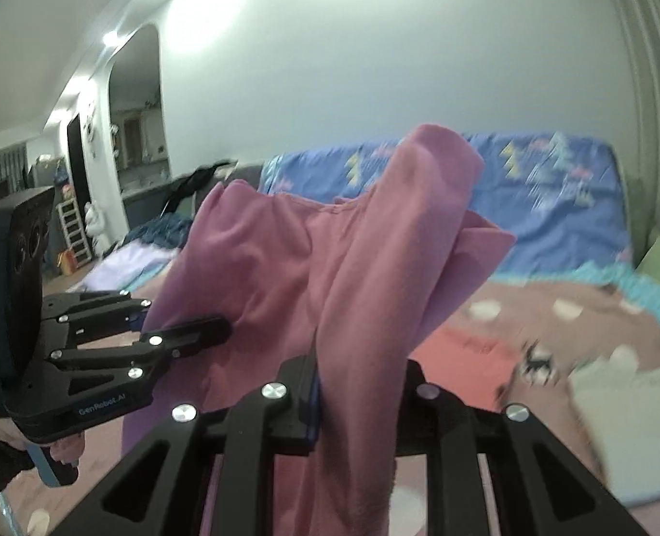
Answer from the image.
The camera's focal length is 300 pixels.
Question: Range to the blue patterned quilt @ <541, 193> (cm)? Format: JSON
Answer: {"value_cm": 78.4}

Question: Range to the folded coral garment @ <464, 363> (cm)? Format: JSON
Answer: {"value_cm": 43.9}

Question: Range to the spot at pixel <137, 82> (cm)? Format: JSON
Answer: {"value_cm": 261.8}

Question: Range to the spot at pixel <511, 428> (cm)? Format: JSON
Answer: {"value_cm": 5.9}

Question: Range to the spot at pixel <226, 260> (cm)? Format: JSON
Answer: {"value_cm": 18.2}

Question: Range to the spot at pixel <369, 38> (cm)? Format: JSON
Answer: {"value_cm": 100.6}

